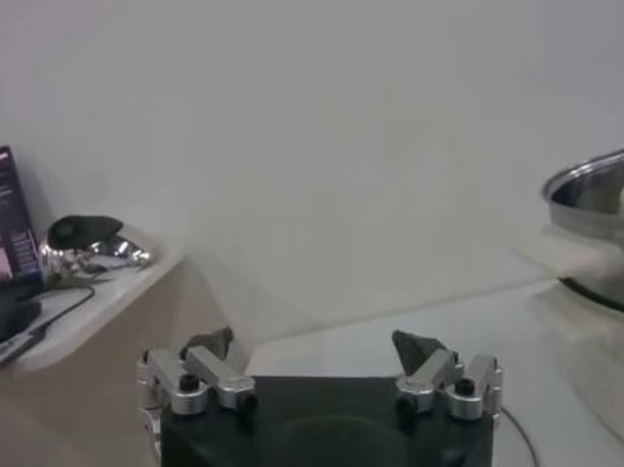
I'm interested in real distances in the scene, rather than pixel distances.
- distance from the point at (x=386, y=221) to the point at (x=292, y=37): 12.7 inches
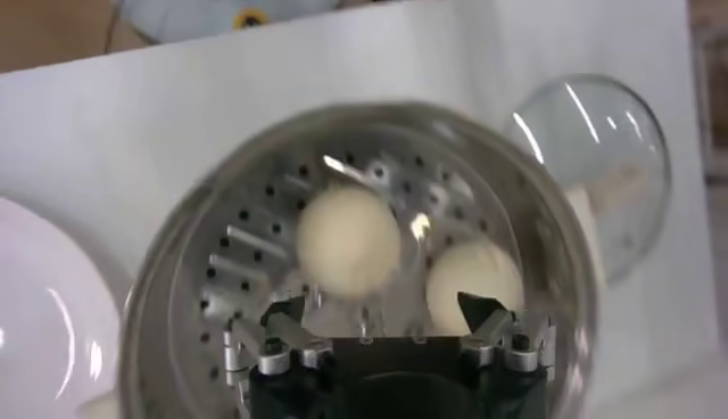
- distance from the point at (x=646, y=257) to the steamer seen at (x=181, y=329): 24.2 inches
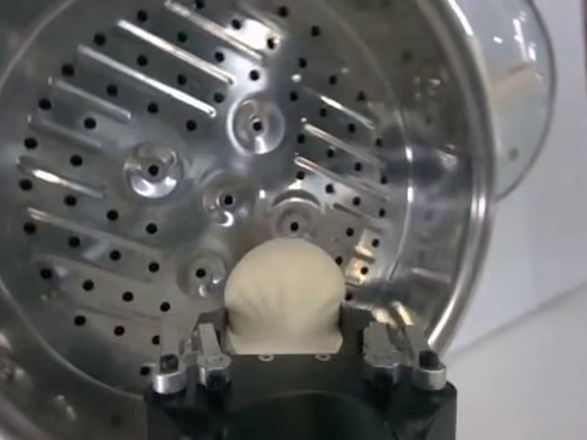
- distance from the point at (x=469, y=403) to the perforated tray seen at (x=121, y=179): 18.7 inches
